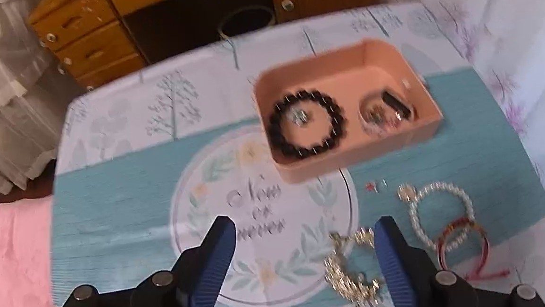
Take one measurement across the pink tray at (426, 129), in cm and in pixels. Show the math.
True span ~ 18.5 cm
Edges: (265, 132), (421, 79)
Apparent span = sqrt((421 - 265)**2 + (132 - 79)**2) = 165 px
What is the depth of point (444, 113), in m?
0.330
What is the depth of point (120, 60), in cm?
85.6
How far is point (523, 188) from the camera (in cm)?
27.1
